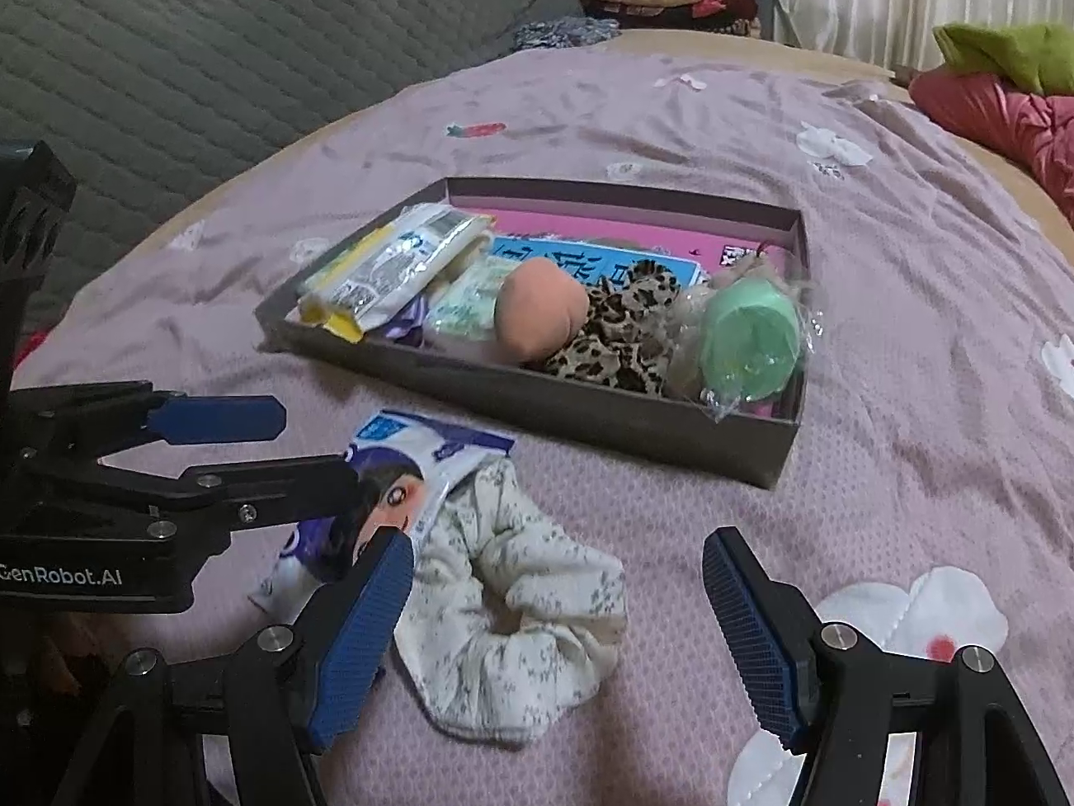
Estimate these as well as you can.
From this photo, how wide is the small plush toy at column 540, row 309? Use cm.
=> Something like 4.2 cm.
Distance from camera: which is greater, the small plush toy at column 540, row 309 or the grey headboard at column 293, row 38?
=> That's the grey headboard.
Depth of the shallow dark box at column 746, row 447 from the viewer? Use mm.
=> It's about 185 mm away.
